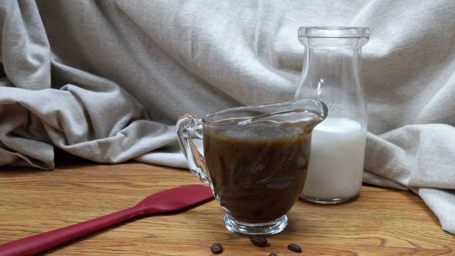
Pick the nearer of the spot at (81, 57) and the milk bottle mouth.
the milk bottle mouth
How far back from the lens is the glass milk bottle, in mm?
approximately 609 millimeters
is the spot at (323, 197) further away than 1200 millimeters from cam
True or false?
false
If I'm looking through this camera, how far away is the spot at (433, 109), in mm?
approximately 654 millimeters
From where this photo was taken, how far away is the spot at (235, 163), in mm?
approximately 535 millimeters
